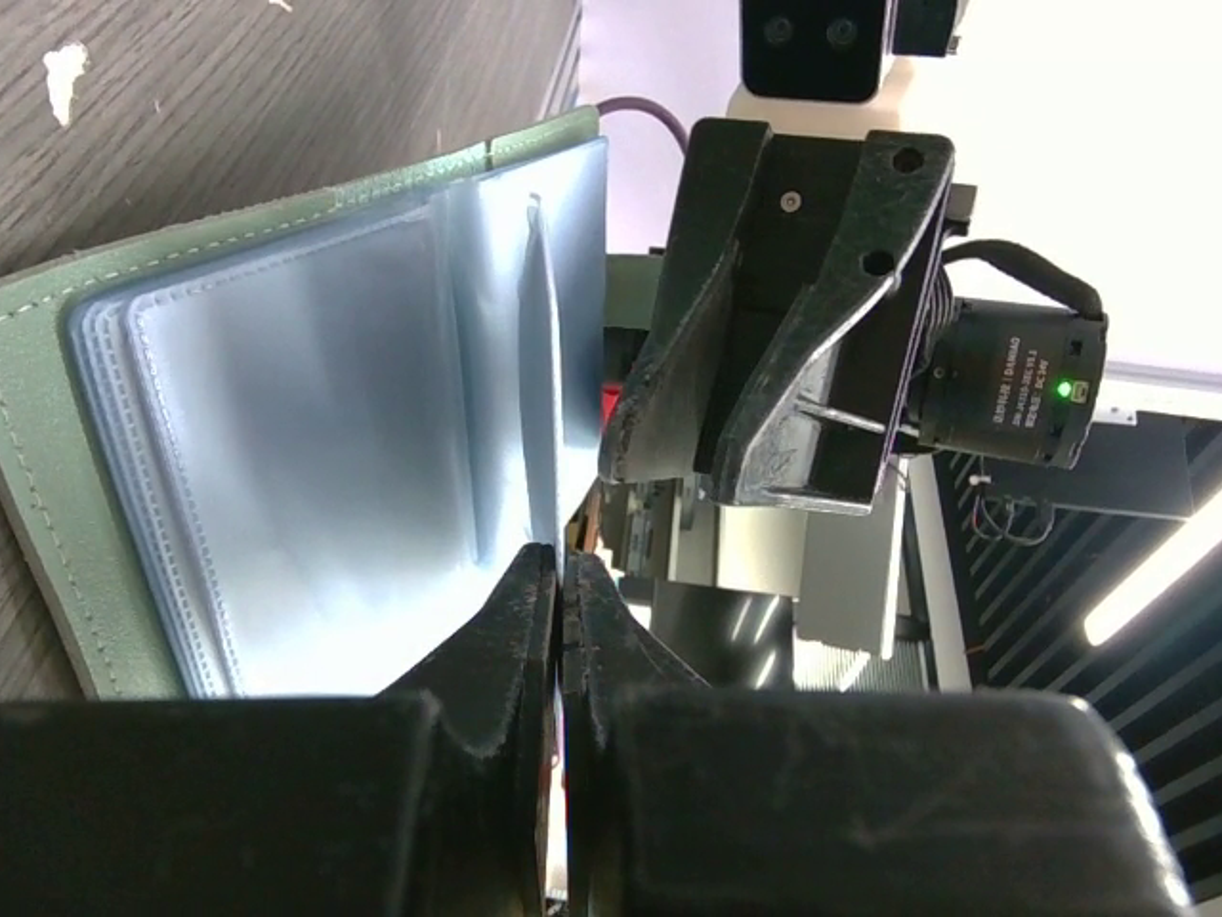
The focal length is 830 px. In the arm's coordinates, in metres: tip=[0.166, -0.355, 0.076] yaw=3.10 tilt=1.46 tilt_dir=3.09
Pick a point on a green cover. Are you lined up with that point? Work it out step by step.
Green cover: at (4, 316)
Spot straight below the gripper: (385, 547)
Error right in the picture ~ -0.017 m
Error up in the picture ~ 0.066 m
Picture right, in the arm's axes = (cos(yaw), sin(yaw)) = (cos(3.10), sin(3.10)) = (-0.999, 0.042)
Picture up, in the arm's axes = (-sin(yaw), cos(yaw)) = (-0.042, -0.999)
Move = error right * picture right + error up * picture up = -0.017 * (-0.999, 0.042) + 0.066 * (-0.042, -0.999) = (0.014, -0.067) m
Goal = tip + move = (0.166, -0.355) + (0.014, -0.067) = (0.180, -0.422) m
Length of the move = sqrt(0.014**2 + (-0.067)**2) = 0.068 m
Lined up (within 0.02 m)? 0.068 >= 0.02, so no
